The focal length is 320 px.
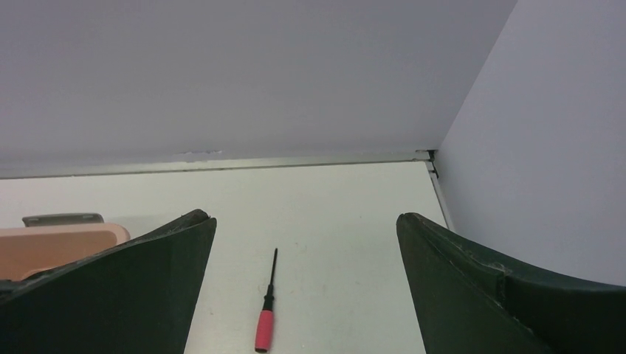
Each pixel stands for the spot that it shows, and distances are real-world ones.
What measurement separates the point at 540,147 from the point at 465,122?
0.609ft

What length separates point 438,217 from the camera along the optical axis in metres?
0.59

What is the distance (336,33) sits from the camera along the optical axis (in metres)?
0.45

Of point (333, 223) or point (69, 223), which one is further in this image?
point (333, 223)

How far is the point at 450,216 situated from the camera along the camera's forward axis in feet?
2.04

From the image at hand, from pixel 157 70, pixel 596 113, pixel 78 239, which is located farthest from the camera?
pixel 157 70

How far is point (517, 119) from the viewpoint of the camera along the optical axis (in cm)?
44.2

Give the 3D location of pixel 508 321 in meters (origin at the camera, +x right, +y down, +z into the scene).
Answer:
(0.042, 0.031, 0.067)

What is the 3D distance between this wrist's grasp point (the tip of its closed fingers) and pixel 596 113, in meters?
0.36

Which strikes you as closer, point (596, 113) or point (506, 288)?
point (506, 288)

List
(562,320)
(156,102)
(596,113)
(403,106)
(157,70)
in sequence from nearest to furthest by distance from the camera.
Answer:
(562,320) → (596,113) → (157,70) → (156,102) → (403,106)

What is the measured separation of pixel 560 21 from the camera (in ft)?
1.19

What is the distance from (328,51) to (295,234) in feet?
1.01

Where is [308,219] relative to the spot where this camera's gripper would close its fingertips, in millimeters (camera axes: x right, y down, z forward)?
(0, 60, 435)

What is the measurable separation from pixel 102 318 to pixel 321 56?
1.542ft

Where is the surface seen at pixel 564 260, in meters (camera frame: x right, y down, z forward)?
(0.304, 0.101, 0.379)

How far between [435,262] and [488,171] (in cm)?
48.2

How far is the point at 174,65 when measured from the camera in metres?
0.48

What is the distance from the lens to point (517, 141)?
445 millimetres

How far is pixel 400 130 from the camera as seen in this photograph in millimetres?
637

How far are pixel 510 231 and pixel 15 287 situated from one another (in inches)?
21.54

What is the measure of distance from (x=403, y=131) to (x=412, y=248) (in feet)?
1.79

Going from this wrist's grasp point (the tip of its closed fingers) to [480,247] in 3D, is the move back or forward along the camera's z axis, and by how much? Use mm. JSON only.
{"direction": "back", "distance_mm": 52}

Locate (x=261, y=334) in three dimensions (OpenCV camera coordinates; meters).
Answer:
(-0.070, 0.225, 0.454)

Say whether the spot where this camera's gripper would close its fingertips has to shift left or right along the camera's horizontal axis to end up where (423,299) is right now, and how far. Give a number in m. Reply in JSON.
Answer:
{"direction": "right", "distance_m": 0.044}

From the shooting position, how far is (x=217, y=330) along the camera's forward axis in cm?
47.4
